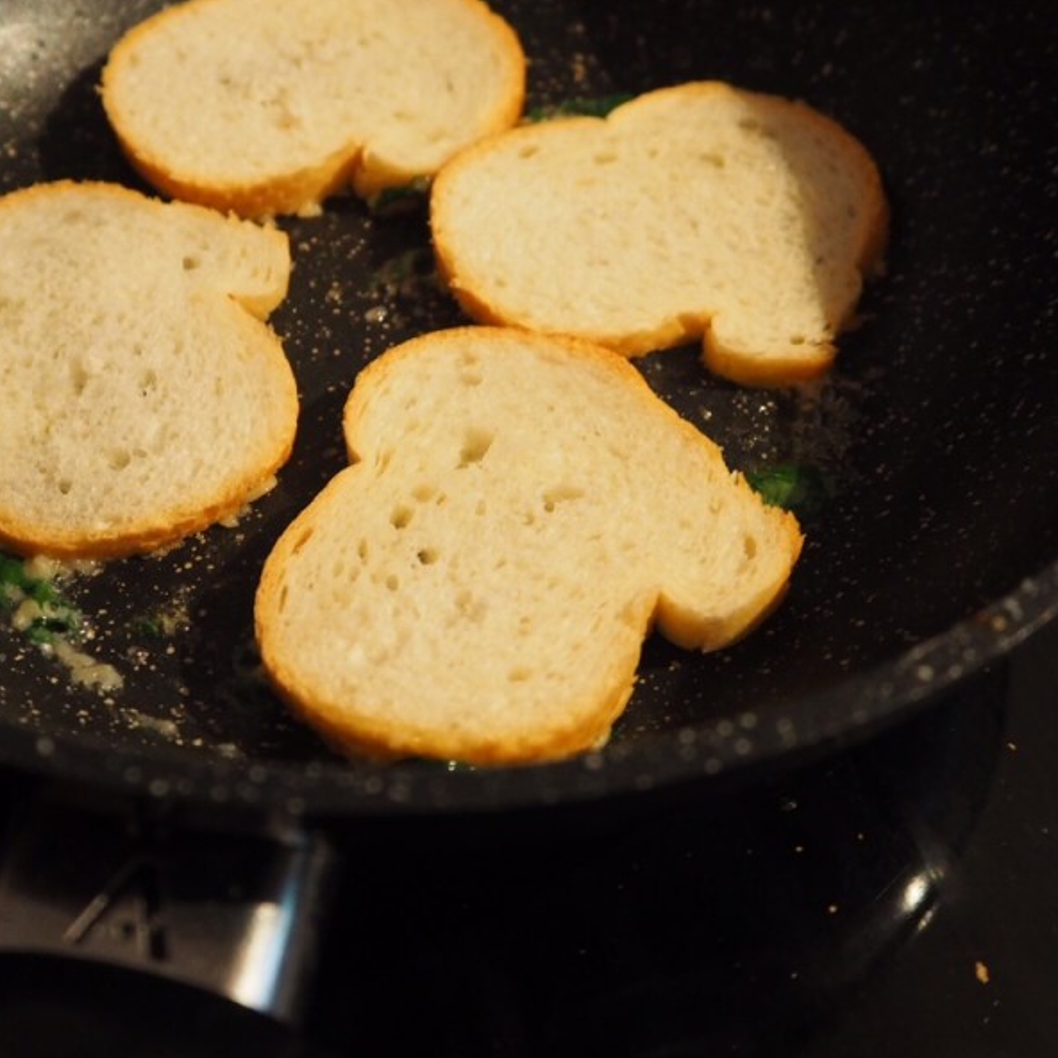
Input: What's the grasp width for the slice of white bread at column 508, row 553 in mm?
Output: 78mm
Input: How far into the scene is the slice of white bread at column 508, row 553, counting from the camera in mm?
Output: 323mm
